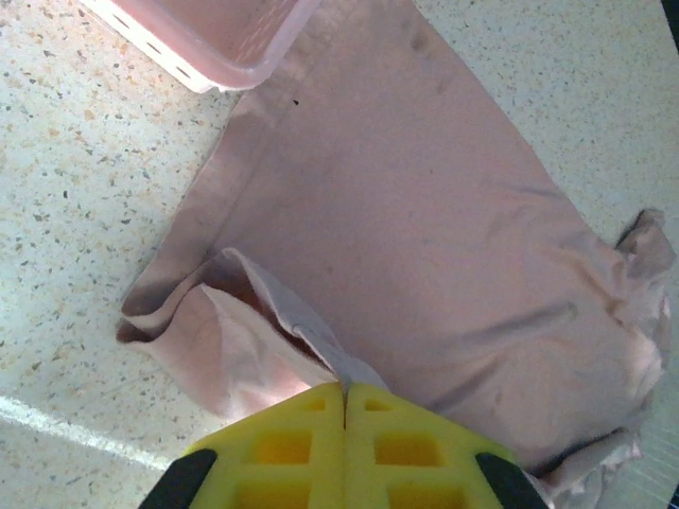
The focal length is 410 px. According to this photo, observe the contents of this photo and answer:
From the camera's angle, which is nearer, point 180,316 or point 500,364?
point 180,316

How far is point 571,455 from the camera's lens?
1.530 ft

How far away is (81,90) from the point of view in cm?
19.1

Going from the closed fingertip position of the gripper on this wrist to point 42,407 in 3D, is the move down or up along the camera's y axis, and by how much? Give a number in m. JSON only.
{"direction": "down", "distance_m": 0.043}

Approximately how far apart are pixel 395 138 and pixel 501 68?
0.117m

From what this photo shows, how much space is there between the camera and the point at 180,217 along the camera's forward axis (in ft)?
0.725

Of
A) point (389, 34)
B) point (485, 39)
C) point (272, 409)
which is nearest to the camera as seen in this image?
point (272, 409)

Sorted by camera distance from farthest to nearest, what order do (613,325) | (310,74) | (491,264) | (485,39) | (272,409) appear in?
(613,325), (491,264), (485,39), (310,74), (272,409)

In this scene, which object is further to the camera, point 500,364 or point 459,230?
point 500,364

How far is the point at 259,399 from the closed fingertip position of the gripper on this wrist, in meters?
0.162

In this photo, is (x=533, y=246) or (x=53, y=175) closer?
(x=53, y=175)

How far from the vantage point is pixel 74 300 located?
20.3 cm

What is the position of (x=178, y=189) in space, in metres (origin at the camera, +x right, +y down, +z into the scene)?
(-0.086, -0.035, 0.220)

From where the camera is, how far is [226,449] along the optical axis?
63 mm

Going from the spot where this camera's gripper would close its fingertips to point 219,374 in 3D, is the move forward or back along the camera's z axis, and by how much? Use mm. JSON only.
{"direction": "forward", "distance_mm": 144}

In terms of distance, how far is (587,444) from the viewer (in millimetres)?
480

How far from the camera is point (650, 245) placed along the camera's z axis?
45.3cm

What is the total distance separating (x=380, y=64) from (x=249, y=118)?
0.097m

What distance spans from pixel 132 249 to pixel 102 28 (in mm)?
106

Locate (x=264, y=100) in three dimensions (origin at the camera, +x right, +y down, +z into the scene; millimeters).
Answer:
(-42, -87, 233)

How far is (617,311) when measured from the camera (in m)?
0.453

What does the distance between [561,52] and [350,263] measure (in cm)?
26.7

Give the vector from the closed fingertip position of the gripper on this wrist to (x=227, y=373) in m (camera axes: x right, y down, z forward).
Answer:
(-0.066, 0.035, 0.144)

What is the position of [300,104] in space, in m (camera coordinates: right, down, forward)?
(-0.023, -0.089, 0.245)

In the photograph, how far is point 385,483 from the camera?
5.6cm

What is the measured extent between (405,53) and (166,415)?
0.890 feet

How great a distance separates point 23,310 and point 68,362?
3.3cm
